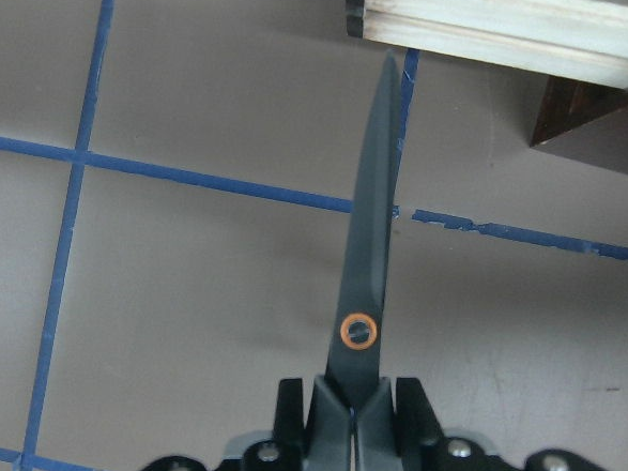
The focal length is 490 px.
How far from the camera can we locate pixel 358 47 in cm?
37.7

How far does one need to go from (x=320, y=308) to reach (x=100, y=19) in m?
0.28

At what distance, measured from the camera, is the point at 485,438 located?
1.236 feet

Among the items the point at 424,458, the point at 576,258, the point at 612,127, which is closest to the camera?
the point at 424,458

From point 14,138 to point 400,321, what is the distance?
0.33m

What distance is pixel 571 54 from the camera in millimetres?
243

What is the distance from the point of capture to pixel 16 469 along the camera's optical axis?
1.264 feet

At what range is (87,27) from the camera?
381 millimetres

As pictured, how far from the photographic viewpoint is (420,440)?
122 mm

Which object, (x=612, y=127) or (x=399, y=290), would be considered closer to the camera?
(x=612, y=127)

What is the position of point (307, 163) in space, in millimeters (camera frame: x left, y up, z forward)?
(5, 55, 379)

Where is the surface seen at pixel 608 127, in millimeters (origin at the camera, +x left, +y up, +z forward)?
(-173, 63, 291)

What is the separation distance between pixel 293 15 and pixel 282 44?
0.077 feet

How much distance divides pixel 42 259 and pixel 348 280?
31.8 cm

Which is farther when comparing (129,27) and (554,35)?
(129,27)

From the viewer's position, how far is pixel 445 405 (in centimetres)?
37.8

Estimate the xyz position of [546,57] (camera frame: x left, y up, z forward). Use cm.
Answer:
(-11.8, 9.1, 25.1)

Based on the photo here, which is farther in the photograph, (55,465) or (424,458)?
(55,465)

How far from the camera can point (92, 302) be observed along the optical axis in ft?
1.25

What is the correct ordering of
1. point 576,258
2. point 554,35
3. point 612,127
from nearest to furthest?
1. point 554,35
2. point 612,127
3. point 576,258

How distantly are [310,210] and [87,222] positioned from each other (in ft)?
0.57

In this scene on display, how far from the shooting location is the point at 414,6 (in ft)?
0.76

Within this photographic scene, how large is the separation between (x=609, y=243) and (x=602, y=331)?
0.219 feet
